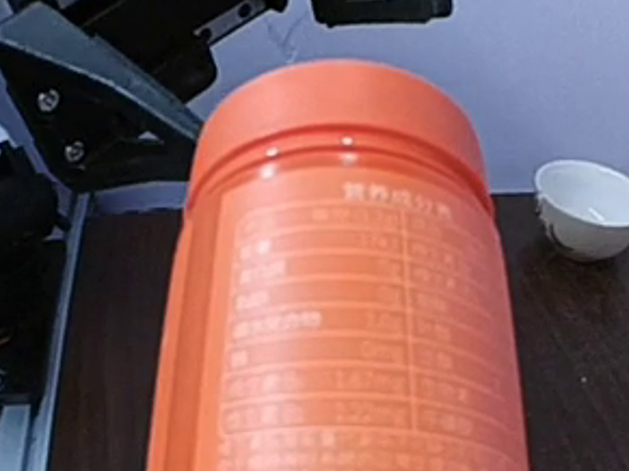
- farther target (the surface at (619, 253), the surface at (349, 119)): the surface at (619, 253)
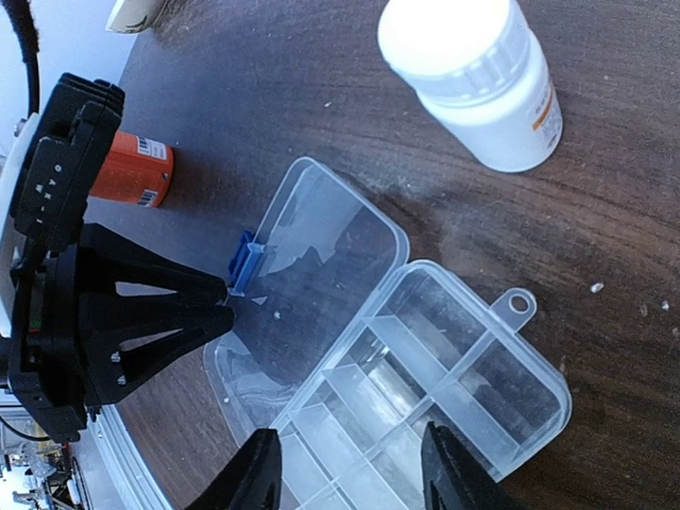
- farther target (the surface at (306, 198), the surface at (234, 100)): the surface at (234, 100)
